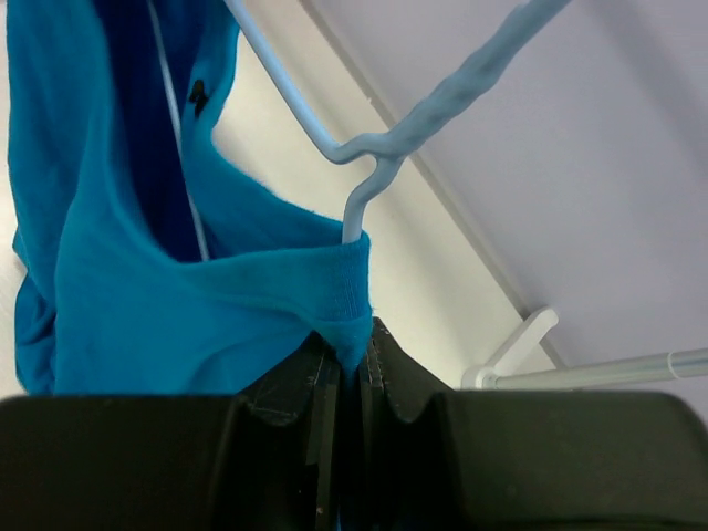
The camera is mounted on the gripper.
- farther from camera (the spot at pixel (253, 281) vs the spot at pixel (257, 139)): the spot at pixel (257, 139)
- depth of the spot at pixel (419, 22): 55.0 centimeters
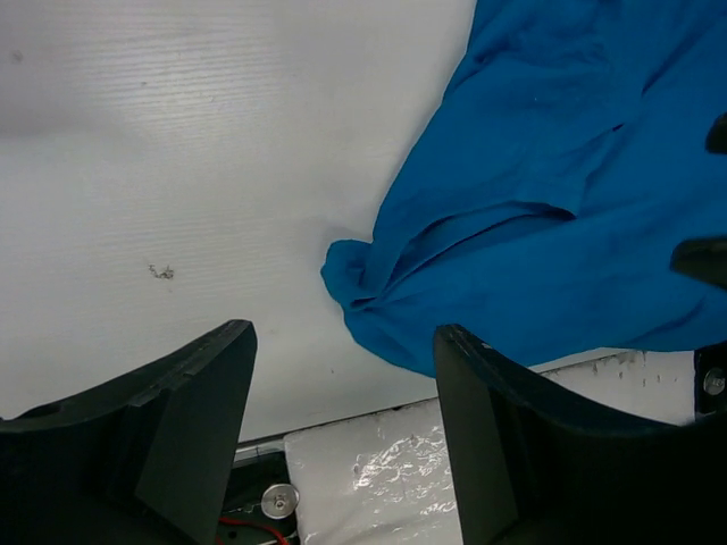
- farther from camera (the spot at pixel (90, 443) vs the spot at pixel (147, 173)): the spot at pixel (147, 173)
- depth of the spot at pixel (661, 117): 32.7 centimeters
